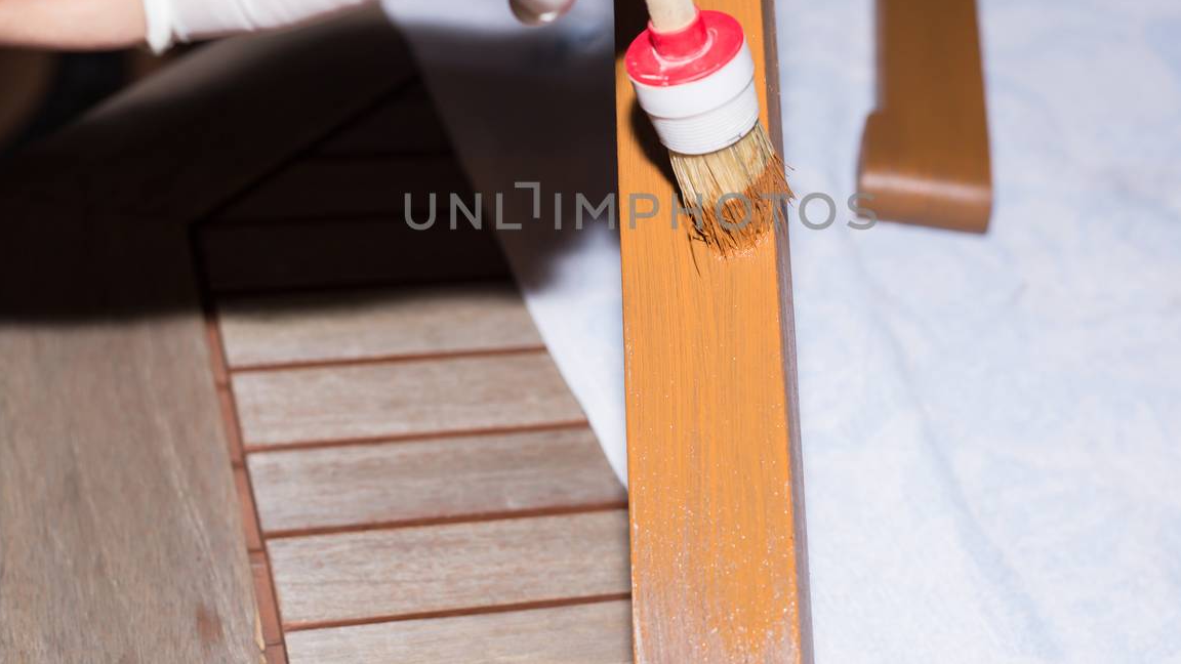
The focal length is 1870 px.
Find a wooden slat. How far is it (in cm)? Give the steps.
Pixel: (431, 481)
Endpoints: (256, 491), (611, 471)
Apparent size = √((611 − 256)² + (491 − 471)²) = 356 px
True size ≈ 12.7 cm
Distance from the camera = focal length × true size / apparent size = 1870 × 12.7 / 356 = 66.7 cm
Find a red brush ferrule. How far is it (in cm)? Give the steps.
Pixel: (696, 83)
Endpoints: (674, 32), (723, 149)
Apparent size = √((723 − 674)² + (149 − 32)²) = 127 px
True size ≈ 3.8 cm
Distance from the camera = focal length × true size / apparent size = 1870 × 3.8 / 127 = 56.0 cm
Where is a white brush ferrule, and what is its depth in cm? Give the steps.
Pixel: (704, 108)
Endpoints: (653, 125), (756, 89)
Apparent size = √((756 − 653)² + (125 − 89)²) = 109 px
True size ≈ 3.3 cm
Distance from the camera = focal length × true size / apparent size = 1870 × 3.3 / 109 = 56.6 cm
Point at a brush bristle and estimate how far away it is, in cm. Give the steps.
Pixel: (734, 191)
Endpoints: (715, 248), (759, 124)
Apparent size = √((759 − 715)² + (248 − 124)²) = 132 px
True size ≈ 4.1 cm
Distance from the camera = focal length × true size / apparent size = 1870 × 4.1 / 132 = 58.1 cm
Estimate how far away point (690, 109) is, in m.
0.561
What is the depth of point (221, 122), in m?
0.827
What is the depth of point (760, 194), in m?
0.595
